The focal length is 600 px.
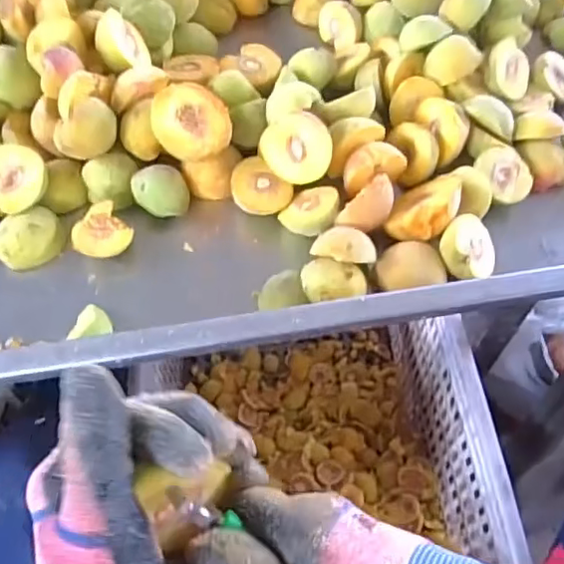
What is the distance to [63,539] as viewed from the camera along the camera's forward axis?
21.6 centimetres

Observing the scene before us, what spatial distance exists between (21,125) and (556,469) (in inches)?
27.77

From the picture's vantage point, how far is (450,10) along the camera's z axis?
0.64m

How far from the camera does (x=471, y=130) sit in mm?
582

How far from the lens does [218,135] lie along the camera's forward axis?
0.55 metres

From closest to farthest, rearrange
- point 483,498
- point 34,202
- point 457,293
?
point 457,293 < point 34,202 < point 483,498

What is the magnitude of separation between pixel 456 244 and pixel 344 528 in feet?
1.05

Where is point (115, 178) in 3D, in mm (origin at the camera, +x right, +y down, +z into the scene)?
(-156, -96, 562)

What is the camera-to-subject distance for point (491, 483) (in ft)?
1.88

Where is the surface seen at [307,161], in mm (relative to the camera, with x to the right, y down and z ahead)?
(23, -108, 543)

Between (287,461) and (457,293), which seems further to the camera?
(287,461)

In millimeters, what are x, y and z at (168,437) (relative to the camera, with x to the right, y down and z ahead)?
(-44, 60, 233)

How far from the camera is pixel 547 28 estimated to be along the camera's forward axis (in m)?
0.74

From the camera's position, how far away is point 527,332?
2.461ft

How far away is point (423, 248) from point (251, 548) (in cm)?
33.3

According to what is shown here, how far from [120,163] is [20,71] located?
135 mm

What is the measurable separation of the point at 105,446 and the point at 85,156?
392mm

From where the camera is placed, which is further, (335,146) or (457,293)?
(335,146)

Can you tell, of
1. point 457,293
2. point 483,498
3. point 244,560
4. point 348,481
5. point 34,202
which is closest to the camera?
point 244,560

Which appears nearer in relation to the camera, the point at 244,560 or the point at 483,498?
the point at 244,560

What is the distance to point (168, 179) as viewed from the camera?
55.6cm

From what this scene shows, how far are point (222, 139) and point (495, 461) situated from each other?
1.306 ft

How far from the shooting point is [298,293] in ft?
1.63
